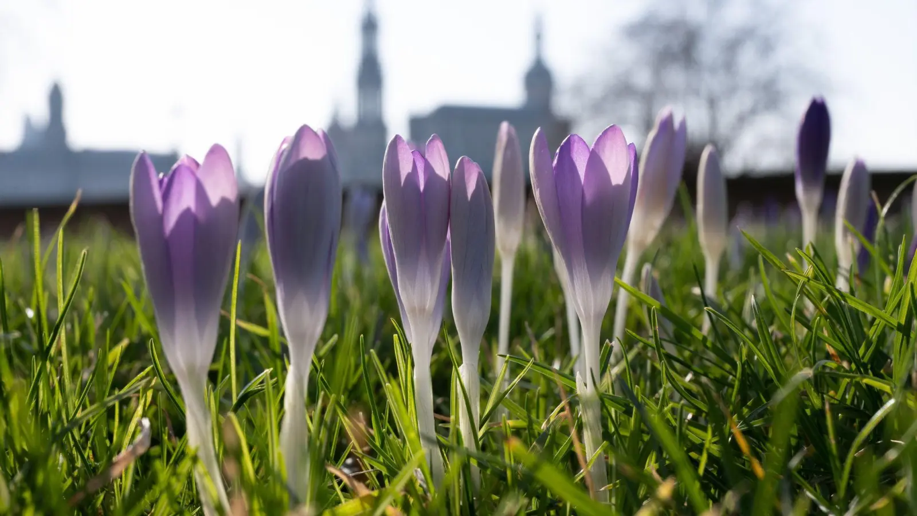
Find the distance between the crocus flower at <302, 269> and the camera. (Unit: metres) around 0.190 metres
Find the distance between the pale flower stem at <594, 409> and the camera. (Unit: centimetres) around 20.7 centimetres
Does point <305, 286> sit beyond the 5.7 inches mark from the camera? yes
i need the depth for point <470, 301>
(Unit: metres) around 0.222 metres
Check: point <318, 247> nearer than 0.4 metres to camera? yes
